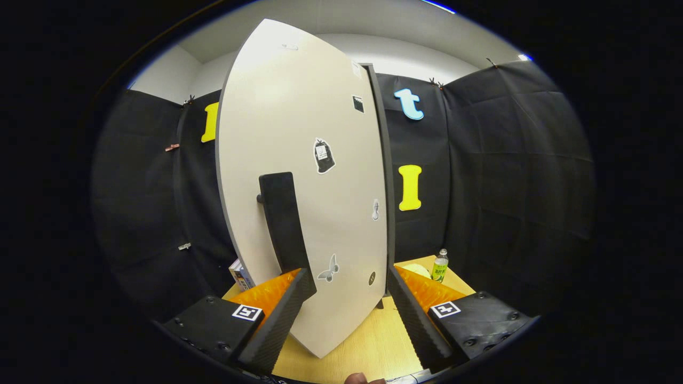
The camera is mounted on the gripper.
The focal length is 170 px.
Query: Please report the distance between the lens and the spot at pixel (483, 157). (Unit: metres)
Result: Depth: 0.793m.
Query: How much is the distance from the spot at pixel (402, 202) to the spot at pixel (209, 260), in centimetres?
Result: Close to 128.3cm.
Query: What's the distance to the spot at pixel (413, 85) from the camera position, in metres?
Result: It's about 0.904m away.
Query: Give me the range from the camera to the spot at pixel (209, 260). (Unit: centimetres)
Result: It's roughly 78.3cm from the lens.
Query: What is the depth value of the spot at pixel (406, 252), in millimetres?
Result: Close to 1086mm.
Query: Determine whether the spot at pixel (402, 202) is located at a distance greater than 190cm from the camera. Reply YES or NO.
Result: NO
